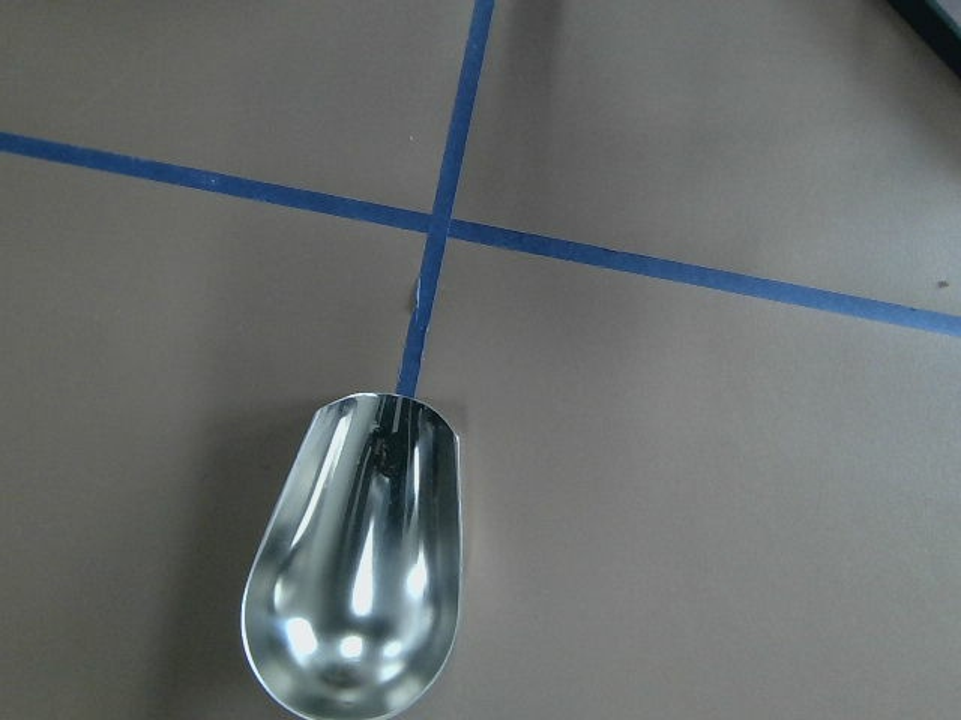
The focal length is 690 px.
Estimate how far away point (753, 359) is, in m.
0.35
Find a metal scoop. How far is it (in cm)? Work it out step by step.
Location: (352, 596)
Opposite edges: (257, 556), (460, 556)
Size in pixels = 460 − 257 = 203 px
Real size ≈ 9.4 cm
Distance from the camera = focal length × real size ÷ size in pixels = 690 × 9.4 ÷ 203 = 32.0 cm
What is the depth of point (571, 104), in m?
0.36
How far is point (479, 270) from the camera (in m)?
0.35
